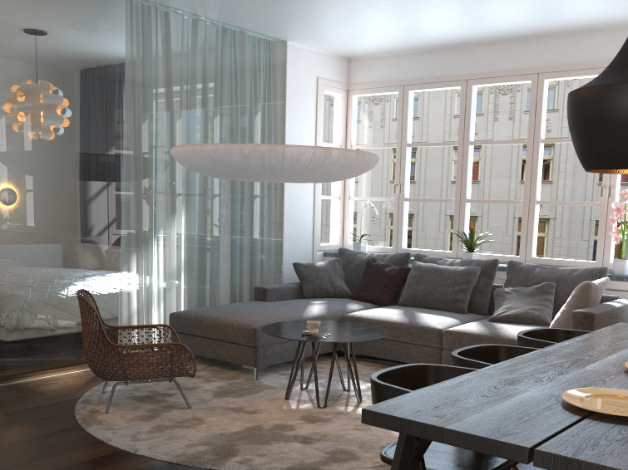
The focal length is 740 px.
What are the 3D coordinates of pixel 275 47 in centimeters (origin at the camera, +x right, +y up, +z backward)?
(-35, 170, -699)

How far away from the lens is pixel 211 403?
15.1 feet

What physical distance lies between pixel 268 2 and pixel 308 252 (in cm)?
255

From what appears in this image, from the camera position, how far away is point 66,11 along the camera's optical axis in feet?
17.6

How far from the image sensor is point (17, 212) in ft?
16.7

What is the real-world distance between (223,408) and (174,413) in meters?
0.31

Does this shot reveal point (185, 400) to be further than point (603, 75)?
Yes

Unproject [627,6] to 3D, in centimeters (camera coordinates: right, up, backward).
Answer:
(229, 166, -553)

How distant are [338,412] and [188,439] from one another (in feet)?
3.36

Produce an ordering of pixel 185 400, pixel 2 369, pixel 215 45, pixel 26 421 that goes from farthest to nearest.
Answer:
1. pixel 215 45
2. pixel 2 369
3. pixel 185 400
4. pixel 26 421

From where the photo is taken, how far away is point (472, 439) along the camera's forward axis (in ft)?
6.37

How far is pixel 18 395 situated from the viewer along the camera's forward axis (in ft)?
15.6

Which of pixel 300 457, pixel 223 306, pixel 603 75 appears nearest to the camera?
pixel 603 75

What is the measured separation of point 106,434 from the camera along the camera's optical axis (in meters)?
3.95

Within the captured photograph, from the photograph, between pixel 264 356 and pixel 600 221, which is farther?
pixel 600 221

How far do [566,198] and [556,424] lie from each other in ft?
202

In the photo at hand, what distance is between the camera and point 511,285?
5.95 metres

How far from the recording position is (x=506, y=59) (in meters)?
6.72

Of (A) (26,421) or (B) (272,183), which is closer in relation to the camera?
(A) (26,421)

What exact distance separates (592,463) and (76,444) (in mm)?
2884

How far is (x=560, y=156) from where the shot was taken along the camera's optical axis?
60.8m

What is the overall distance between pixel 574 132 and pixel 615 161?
0.54 ft

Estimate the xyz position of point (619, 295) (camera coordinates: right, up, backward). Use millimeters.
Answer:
(2418, -475, -5748)
